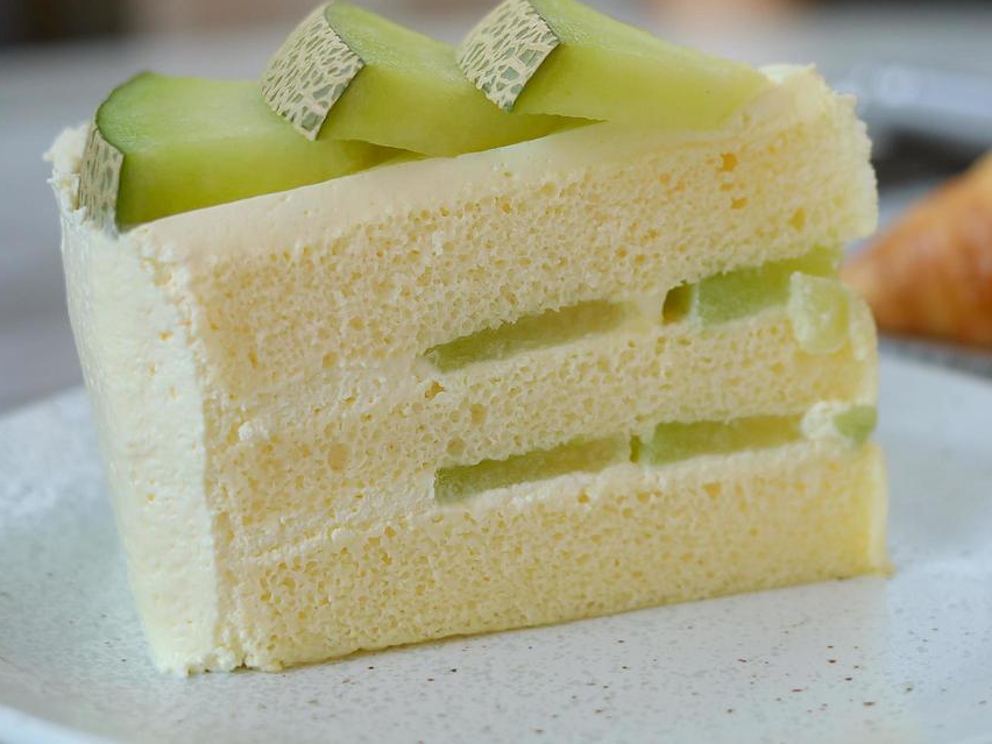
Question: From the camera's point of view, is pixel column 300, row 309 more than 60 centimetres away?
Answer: no

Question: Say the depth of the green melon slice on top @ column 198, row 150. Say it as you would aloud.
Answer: thirty-six centimetres

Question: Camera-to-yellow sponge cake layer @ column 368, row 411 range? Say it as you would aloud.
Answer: thirty-eight centimetres

